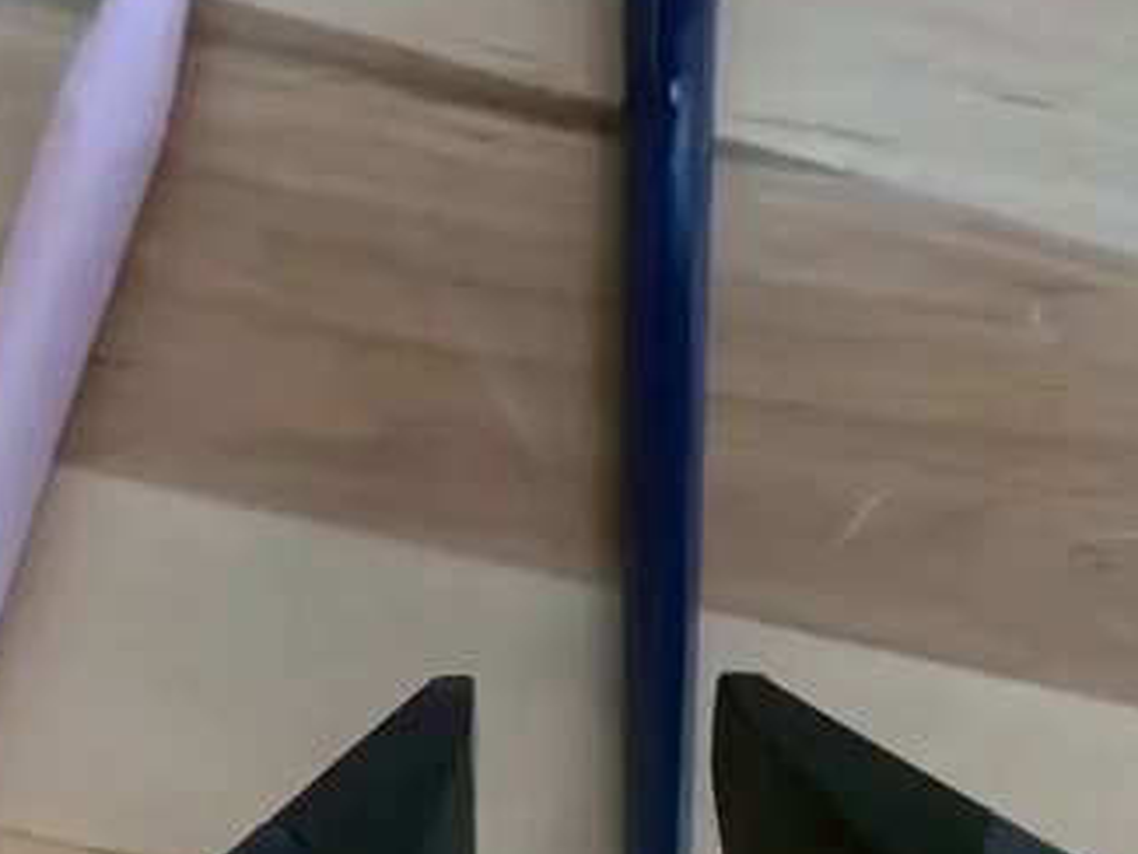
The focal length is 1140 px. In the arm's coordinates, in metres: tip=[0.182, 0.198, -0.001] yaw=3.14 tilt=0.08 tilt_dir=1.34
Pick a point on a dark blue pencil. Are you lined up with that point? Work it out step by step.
Dark blue pencil: at (656, 491)
Going straight down, the gripper lands at: (603, 653)
Offset right in the picture: about 0.005 m
Offset up in the picture: about 0.019 m
Picture right, in the arm's axes = (cos(yaw), sin(yaw)) = (cos(3.14), sin(3.14)) = (-1.000, 0.002)
Picture up, in the arm's axes = (-sin(yaw), cos(yaw)) = (-0.002, -1.000)
Move = offset right * picture right + offset up * picture up = 0.005 * (-1.000, 0.002) + 0.019 * (-0.002, -1.000) = (-0.005, -0.019) m
New position = tip + move = (0.182, 0.198) + (-0.005, -0.019) = (0.177, 0.179) m
Length of the move = sqrt((-0.005)^2 + (-0.019)^2) = 0.01965 m
Lined up (within 0.02 m)? 0.01965 < 0.02, so yes
